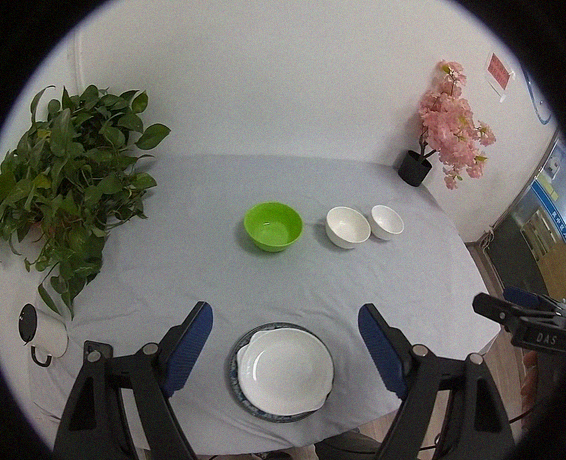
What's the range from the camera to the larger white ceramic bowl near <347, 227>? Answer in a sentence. I'd say 519 millimeters.
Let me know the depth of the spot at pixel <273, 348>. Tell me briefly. About 320 millimeters.
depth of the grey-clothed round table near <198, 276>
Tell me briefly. Approximately 384 millimeters.
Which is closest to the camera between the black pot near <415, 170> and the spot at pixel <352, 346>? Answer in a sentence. The spot at pixel <352, 346> is closest.
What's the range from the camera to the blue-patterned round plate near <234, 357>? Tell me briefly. 300 millimeters.
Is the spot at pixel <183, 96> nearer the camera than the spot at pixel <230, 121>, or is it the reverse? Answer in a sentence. The spot at pixel <183, 96> is the nearer one.
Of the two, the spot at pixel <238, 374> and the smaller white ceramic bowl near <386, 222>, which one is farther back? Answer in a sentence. The smaller white ceramic bowl near <386, 222> is more distant.
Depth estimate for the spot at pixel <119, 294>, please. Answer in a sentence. I'd say 323 millimeters.
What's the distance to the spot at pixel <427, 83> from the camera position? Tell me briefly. Approximately 468 millimeters.
